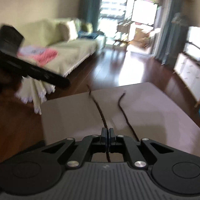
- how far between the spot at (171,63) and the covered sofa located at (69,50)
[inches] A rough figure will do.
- 113 inches.
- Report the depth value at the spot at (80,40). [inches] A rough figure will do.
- 88 inches.
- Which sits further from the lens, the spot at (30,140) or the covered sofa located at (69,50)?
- The covered sofa located at (69,50).
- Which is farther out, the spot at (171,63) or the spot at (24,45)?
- The spot at (171,63).
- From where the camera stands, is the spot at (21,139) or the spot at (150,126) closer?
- The spot at (150,126).
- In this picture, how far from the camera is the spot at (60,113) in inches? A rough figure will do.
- 10 inches.
